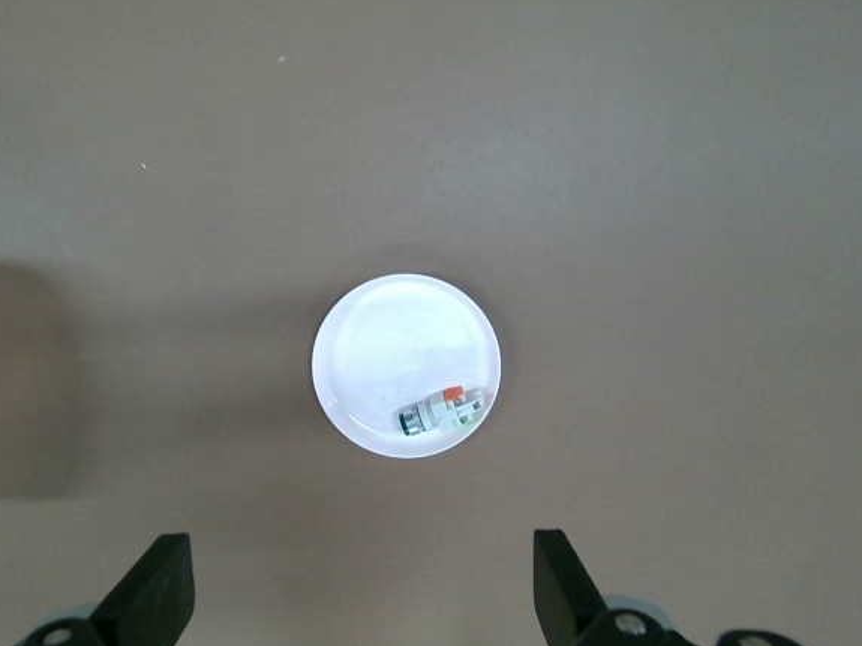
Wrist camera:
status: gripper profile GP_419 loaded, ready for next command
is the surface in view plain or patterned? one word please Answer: plain
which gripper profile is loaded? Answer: the loaded gripper profile is GP_419.
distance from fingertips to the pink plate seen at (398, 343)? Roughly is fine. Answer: about 41 centimeters
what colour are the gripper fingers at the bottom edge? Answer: they're black.
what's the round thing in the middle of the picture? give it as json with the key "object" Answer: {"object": "plate"}
